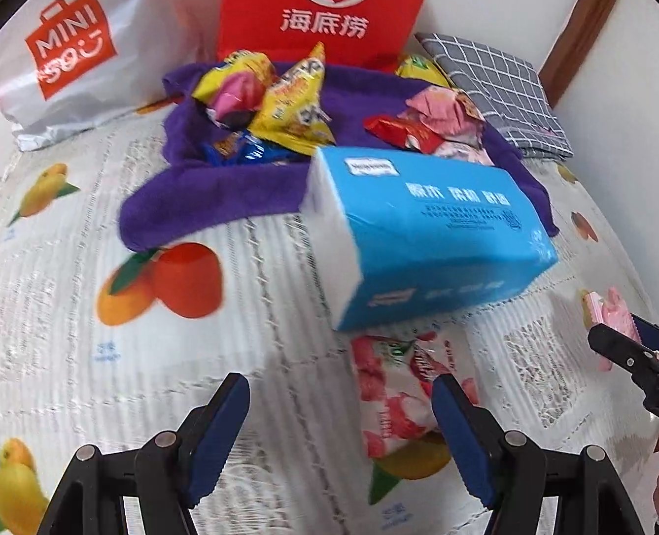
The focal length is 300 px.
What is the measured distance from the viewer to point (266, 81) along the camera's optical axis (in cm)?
22.3

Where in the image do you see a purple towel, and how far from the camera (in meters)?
[183, 198], 0.158 meters

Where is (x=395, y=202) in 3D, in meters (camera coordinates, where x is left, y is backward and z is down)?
(-0.031, -0.141, -0.031)

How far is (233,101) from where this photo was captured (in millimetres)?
206

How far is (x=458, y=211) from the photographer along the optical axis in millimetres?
148

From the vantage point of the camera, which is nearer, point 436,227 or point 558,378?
point 436,227

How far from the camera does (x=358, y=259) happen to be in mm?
124

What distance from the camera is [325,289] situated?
0.558 feet

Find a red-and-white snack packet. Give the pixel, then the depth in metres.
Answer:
(393, 390), 0.131 metres

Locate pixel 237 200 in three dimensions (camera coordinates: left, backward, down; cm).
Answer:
(5.7, -17.8, -4.2)

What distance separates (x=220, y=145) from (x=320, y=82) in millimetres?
84

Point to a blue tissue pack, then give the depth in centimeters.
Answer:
(430, 232), 13.6 centimeters

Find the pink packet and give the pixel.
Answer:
(610, 304)

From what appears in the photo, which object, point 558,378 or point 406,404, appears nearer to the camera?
point 406,404

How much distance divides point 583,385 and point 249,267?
27.6cm

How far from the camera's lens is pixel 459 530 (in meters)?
0.105

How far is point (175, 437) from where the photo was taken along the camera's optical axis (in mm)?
66

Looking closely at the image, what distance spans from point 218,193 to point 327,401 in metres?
0.132

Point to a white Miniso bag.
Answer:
(70, 55)

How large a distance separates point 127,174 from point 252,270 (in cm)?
14.4

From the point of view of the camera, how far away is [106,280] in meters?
0.149

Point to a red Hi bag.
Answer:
[326, 1]

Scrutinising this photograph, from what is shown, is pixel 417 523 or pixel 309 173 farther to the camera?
pixel 309 173
